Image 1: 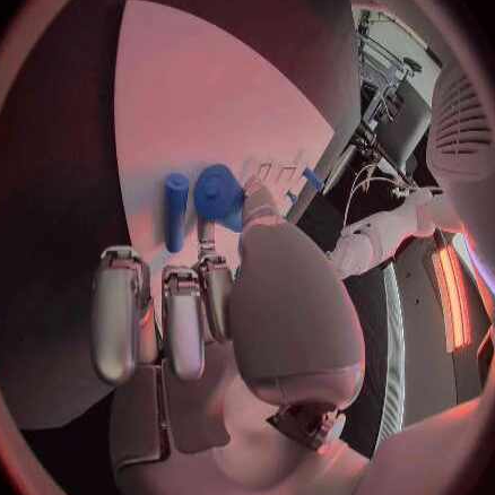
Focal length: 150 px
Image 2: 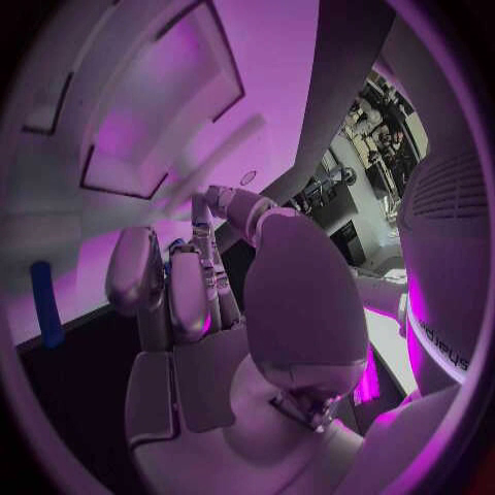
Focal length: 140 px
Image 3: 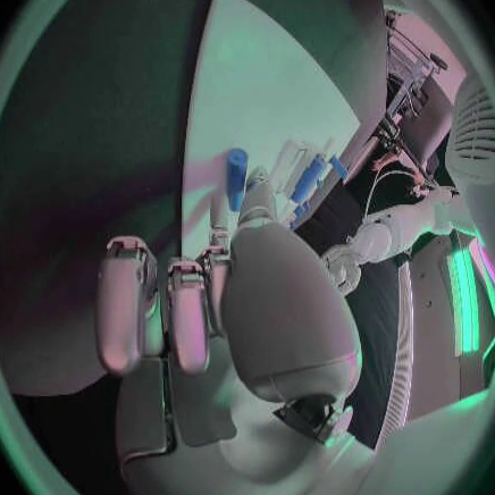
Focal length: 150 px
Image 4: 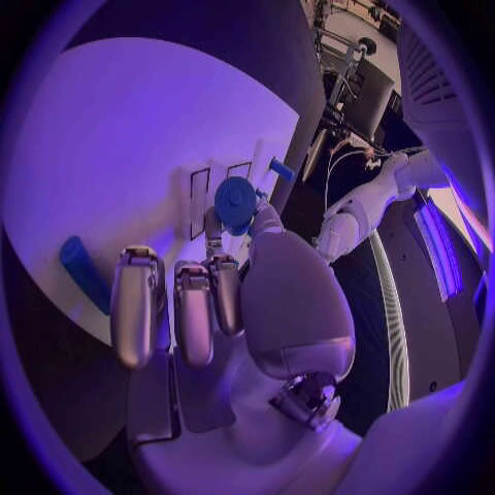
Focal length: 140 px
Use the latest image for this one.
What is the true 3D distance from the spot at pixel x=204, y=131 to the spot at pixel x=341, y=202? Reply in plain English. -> Taking depth into account, the spot at pixel x=204, y=131 and the spot at pixel x=341, y=202 are 36.6 cm apart.
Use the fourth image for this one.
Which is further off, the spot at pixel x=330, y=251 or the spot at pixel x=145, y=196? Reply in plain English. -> Between the spot at pixel x=330, y=251 and the spot at pixel x=145, y=196, the object deeper in the scene is the spot at pixel x=330, y=251.
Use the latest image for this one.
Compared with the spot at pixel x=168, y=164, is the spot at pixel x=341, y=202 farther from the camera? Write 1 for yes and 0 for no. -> 1
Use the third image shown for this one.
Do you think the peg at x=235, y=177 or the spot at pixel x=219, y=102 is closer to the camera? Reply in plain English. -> When the peg at x=235, y=177 and the spot at pixel x=219, y=102 are compared by distance to the camera, the closer is the spot at pixel x=219, y=102.
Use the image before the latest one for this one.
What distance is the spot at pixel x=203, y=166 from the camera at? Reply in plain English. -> The depth of the spot at pixel x=203, y=166 is 9.6 cm.
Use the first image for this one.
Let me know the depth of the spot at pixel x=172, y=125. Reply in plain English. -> From the look of it, the spot at pixel x=172, y=125 is 6.5 cm from the camera.
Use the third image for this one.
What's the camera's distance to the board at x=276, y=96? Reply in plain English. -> The board at x=276, y=96 has a depth from the camera of 8.9 cm.
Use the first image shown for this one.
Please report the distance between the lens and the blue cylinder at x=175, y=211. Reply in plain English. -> The blue cylinder at x=175, y=211 sits 8.5 cm from the camera.
